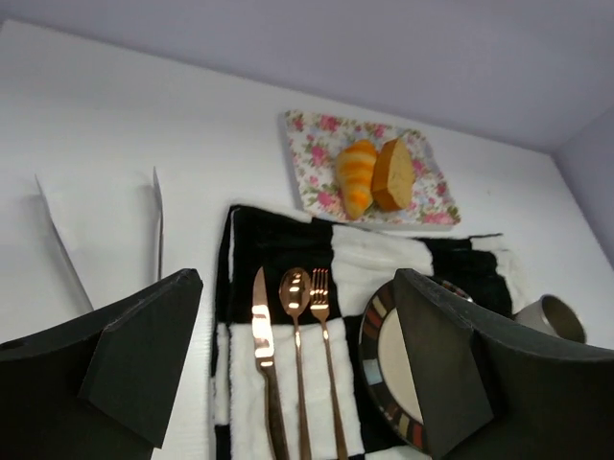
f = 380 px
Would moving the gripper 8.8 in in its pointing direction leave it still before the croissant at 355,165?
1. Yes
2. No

1

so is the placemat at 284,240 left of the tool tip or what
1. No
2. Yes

2

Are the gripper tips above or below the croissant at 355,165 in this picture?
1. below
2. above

1

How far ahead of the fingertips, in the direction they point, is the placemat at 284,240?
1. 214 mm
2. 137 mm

1

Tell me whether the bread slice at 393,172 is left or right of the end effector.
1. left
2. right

2

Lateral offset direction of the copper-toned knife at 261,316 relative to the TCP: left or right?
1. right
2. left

2

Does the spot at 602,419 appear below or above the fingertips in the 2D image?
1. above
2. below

2

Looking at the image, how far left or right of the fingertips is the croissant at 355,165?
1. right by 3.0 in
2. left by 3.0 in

1

